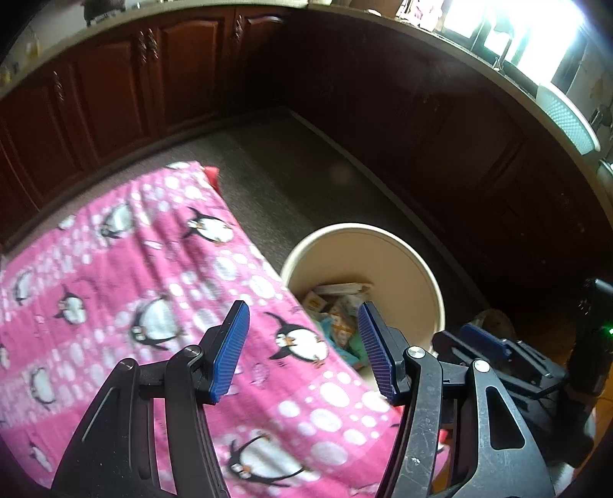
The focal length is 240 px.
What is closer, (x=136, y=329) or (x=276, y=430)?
(x=276, y=430)

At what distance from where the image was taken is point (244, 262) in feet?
0.72

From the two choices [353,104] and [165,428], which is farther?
[353,104]

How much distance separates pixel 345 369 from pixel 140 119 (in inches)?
48.70

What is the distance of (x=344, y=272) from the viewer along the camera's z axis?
0.47 metres

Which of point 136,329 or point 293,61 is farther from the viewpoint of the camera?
point 293,61

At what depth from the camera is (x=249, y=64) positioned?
923 millimetres

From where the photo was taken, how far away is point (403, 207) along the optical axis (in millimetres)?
1052

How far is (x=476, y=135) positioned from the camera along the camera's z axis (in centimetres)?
59.5

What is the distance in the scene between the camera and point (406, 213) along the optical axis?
1.06 meters

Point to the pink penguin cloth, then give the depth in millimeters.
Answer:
(127, 268), 189 millimeters

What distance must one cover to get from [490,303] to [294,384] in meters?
1.11

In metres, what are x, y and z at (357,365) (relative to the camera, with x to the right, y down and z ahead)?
(0.112, 0.235, 0.437)

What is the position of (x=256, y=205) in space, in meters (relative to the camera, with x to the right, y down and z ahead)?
(-0.193, -0.189, 0.955)

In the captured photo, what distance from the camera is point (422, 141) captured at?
31.38 inches

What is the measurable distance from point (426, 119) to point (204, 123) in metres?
1.09

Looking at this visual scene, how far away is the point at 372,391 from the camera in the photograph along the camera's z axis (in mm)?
167

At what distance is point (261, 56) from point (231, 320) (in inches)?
52.90
